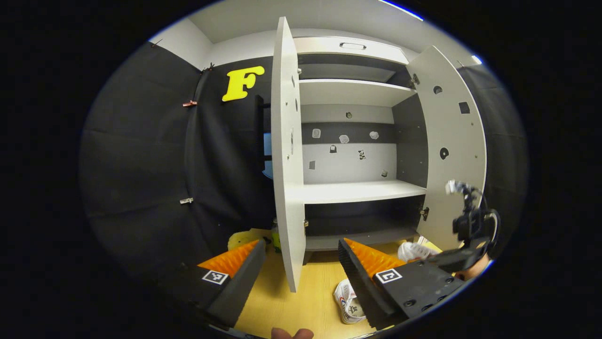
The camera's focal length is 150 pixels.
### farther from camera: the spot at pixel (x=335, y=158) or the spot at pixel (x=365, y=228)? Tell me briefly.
The spot at pixel (x=335, y=158), I'd say.

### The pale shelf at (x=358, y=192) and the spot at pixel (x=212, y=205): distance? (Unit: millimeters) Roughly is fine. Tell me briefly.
~830 millimetres

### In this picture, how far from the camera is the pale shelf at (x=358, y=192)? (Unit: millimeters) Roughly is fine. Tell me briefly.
The pale shelf at (x=358, y=192) sits about 493 millimetres away.

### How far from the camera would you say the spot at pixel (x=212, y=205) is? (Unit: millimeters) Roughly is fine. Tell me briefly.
Its depth is about 808 millimetres.

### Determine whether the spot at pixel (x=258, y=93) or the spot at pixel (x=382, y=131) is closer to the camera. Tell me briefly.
Closer: the spot at pixel (x=382, y=131)

